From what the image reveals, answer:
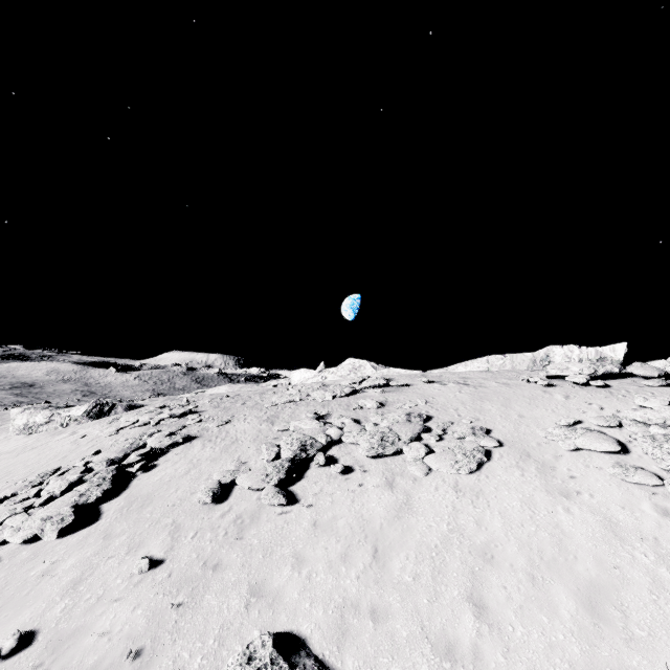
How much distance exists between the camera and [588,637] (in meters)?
6.04

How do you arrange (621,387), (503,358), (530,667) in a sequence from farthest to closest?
(503,358) > (621,387) > (530,667)

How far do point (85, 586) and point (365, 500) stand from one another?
295 inches

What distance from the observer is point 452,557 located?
7941 millimetres

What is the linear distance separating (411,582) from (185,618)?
5003 millimetres

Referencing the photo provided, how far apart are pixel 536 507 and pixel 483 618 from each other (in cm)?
363

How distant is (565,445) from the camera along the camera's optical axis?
1104 cm

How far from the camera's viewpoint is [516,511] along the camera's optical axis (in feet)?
29.5

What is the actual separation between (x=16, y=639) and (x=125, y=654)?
2.61m

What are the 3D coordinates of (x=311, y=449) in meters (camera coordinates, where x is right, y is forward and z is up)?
(-0.92, 13.09, -4.48)

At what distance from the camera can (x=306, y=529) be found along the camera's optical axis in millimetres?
9414

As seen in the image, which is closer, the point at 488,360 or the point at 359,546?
the point at 359,546

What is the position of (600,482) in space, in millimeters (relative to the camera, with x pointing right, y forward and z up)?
(7575, 9562, -4199)

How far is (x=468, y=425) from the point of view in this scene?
12.9 m

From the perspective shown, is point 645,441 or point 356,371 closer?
point 645,441

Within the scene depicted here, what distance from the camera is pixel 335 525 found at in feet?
30.9

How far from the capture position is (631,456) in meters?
10.3

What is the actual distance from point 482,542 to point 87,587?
9839 mm

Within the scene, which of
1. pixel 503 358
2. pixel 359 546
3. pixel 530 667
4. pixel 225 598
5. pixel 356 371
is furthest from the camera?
pixel 356 371

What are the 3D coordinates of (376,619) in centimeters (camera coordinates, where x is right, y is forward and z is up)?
(84, 682, -579)

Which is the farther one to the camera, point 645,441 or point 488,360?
point 488,360

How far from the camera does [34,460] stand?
19.4 m

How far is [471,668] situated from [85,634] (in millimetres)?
7892
